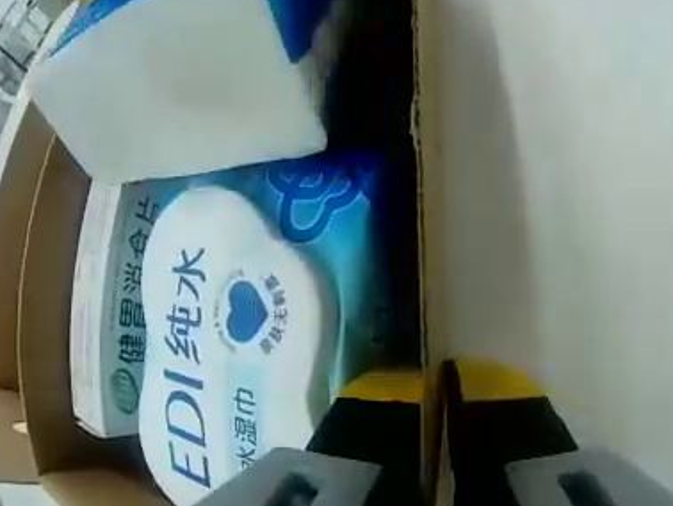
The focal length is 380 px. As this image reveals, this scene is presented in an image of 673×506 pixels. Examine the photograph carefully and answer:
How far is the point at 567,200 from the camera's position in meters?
0.128

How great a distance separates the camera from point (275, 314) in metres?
0.097

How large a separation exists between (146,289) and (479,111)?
0.153 meters

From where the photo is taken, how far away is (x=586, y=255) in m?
0.121

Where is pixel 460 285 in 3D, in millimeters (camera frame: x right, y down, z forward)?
(47, 13, 139)

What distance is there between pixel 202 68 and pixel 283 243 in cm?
5.0

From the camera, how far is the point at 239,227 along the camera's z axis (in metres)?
0.108

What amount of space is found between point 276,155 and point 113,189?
0.084 meters

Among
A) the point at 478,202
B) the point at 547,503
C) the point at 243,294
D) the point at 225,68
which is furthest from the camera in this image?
the point at 478,202

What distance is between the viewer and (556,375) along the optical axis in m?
0.118

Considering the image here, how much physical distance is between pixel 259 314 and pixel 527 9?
0.636 ft

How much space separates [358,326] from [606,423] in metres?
0.103

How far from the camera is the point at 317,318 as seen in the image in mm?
93

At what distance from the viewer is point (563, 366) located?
4.62 inches

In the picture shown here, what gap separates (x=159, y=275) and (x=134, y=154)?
0.128 ft

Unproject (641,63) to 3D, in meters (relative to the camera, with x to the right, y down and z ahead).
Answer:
(0.144, -0.090, 0.120)

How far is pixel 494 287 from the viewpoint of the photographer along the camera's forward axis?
0.134 m

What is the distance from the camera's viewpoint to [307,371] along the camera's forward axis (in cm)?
9.1

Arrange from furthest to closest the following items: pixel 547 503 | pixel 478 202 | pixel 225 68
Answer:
pixel 478 202
pixel 225 68
pixel 547 503

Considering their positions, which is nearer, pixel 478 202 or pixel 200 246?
pixel 200 246

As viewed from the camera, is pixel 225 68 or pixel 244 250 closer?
pixel 225 68

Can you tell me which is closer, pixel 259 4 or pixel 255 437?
pixel 259 4

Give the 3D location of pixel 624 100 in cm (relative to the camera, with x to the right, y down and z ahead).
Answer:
(12.7, -6.7, 12.3)
